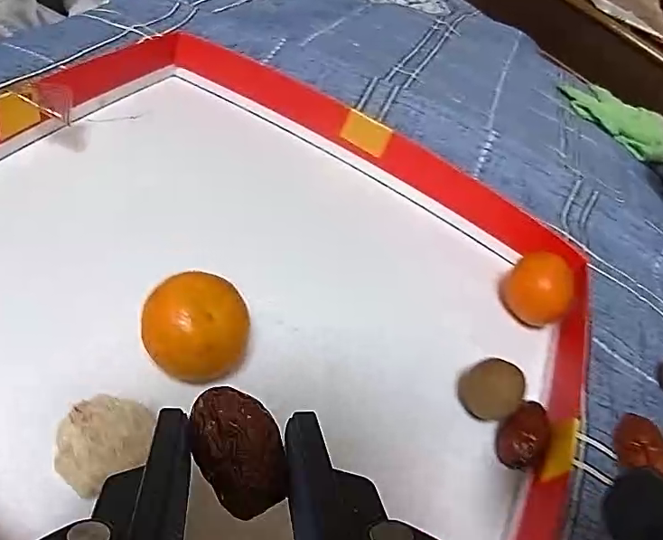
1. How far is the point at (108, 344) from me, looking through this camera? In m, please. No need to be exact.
Roughly 0.17 m.
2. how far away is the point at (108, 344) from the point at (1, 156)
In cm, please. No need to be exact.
Estimated: 11 cm.
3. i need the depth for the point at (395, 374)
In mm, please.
It's about 204 mm away.
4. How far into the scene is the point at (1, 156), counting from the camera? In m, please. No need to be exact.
Roughly 0.21 m.
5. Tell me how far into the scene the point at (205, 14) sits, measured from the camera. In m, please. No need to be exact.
0.37 m or so.
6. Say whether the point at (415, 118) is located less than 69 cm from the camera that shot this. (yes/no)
Yes
